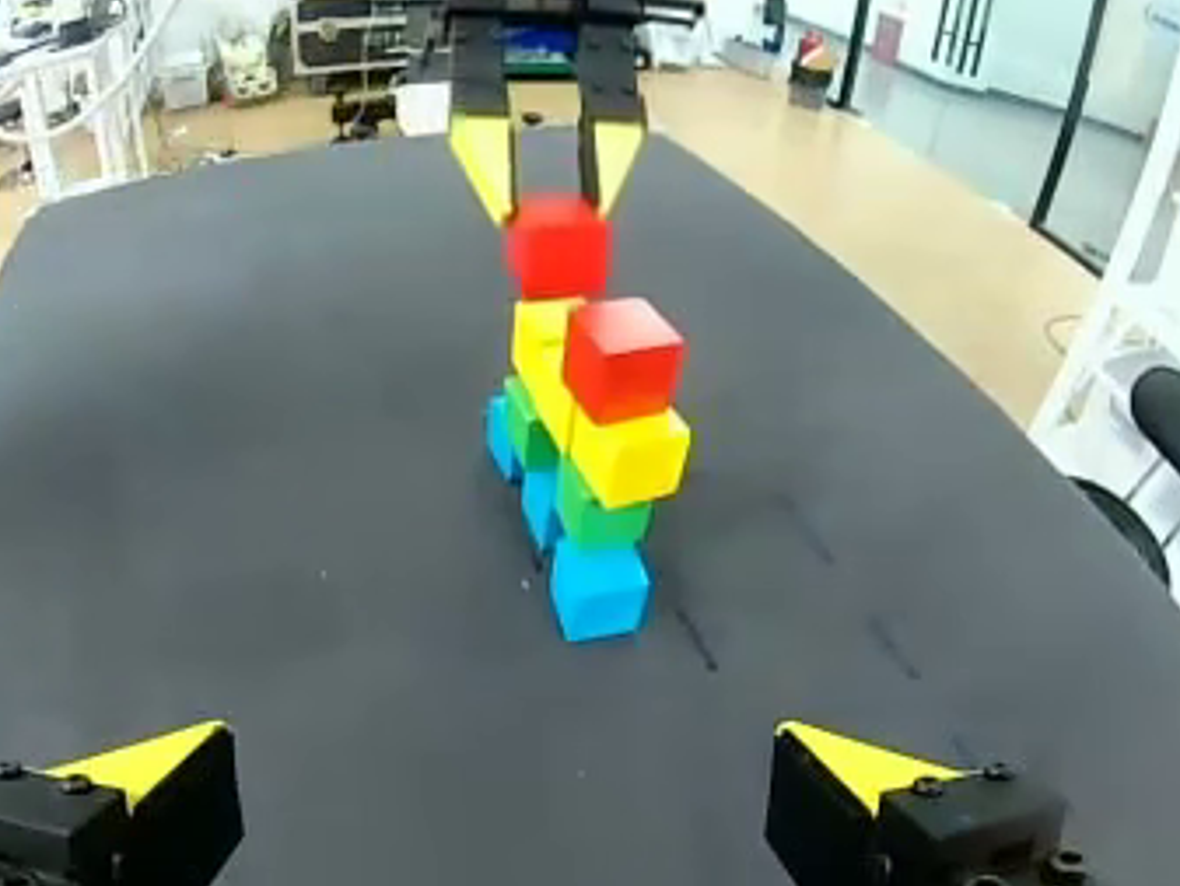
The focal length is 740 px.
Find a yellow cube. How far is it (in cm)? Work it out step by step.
Position in the image: (628, 464)
Edge pixels: (568, 456), (683, 460)
Apparent size = √((683 − 568)² + (460 − 456)²) = 115 px
Real size ≈ 4.1 cm
Distance from the camera = focal length × real size ÷ apparent size = 740 × 4.1 ÷ 115 = 26.4 cm
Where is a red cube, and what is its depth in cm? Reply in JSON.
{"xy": [621, 351], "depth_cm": 23.1}
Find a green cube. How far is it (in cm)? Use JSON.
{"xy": [597, 527], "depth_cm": 27.5}
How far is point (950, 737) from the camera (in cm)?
26.0
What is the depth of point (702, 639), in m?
0.29
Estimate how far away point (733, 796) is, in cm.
24.4
